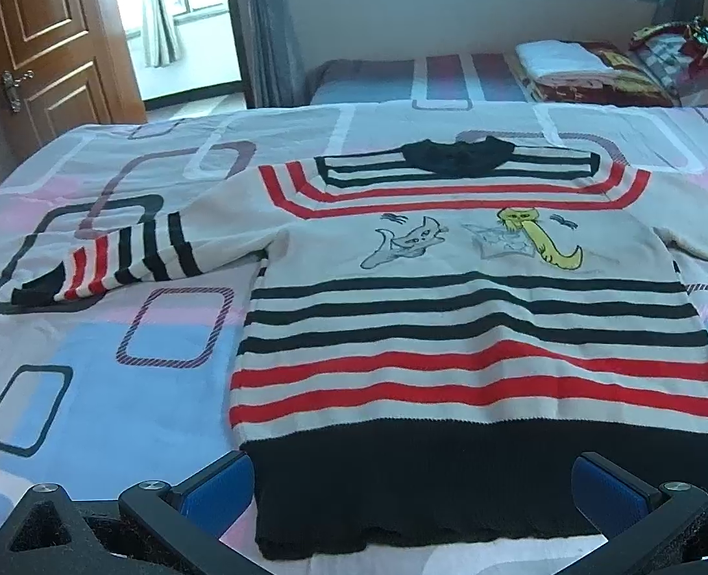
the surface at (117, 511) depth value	0.09 m
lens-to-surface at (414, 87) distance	1.73 m
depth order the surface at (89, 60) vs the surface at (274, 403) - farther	The surface at (89, 60)
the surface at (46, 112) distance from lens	1.71 m
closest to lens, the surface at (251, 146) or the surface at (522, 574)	The surface at (522, 574)
